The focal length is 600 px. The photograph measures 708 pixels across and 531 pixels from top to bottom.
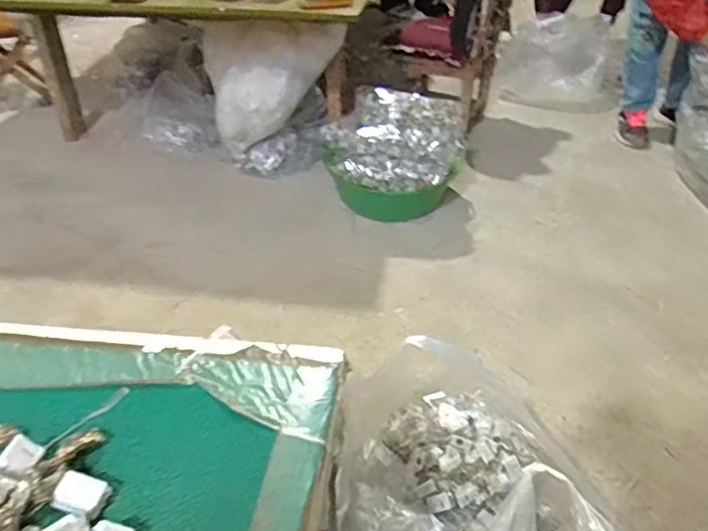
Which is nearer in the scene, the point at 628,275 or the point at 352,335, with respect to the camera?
the point at 352,335

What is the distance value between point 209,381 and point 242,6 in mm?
1090

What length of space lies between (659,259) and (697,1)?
0.65 m

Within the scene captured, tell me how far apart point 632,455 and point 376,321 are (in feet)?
1.80

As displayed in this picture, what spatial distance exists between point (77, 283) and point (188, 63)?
3.350ft

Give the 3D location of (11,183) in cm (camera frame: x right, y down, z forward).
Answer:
(-100.2, -24.0, 177.0)

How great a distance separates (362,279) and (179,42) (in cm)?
126.3

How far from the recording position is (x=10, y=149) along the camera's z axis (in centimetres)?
194.2

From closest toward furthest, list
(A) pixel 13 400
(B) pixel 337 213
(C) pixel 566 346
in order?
(A) pixel 13 400, (C) pixel 566 346, (B) pixel 337 213

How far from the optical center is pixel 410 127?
56.69 inches

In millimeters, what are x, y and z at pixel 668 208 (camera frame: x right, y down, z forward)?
(849, -153, 1634)

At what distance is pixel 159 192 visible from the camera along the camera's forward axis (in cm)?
170.2

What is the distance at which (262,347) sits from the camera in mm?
459

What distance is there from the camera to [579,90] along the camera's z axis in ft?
7.14

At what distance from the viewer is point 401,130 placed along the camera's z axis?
1.45 meters

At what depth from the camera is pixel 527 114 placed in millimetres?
2291

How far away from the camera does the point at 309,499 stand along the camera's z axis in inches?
14.20

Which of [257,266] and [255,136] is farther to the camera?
[255,136]

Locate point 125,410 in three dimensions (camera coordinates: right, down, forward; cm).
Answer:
(-15.5, 9.8, 40.9)

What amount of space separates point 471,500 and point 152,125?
1.60 metres

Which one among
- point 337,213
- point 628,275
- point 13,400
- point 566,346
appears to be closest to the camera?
point 13,400

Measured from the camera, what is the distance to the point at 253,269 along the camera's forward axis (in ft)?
4.88

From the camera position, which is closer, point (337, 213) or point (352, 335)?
point (352, 335)
